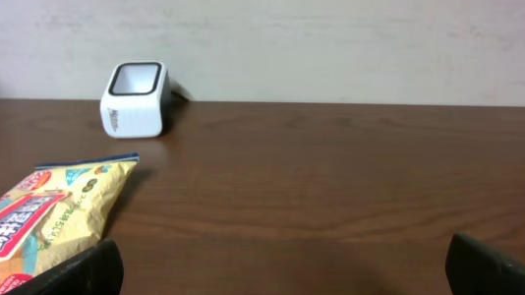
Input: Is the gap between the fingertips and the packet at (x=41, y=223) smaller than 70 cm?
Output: Yes.
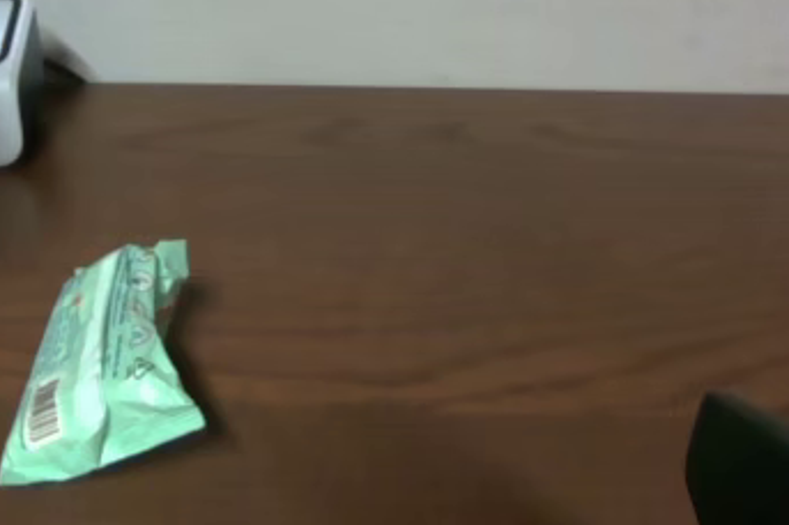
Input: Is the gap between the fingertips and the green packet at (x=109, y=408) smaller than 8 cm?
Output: No.
